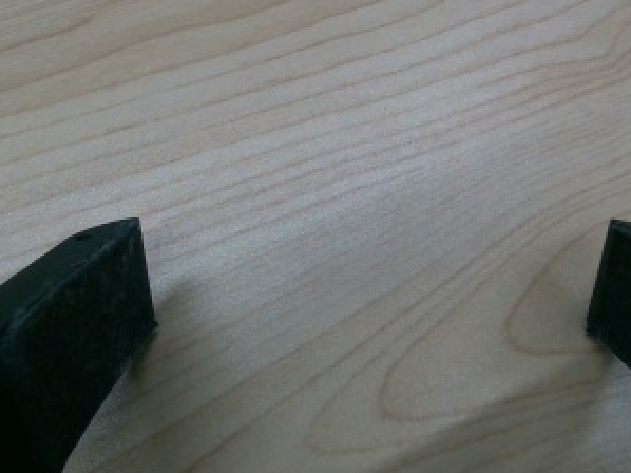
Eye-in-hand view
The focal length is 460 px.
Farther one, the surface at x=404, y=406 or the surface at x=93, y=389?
surface at x=404, y=406

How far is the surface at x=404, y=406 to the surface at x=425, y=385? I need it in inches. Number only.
0.2

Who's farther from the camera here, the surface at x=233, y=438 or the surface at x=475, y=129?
surface at x=475, y=129

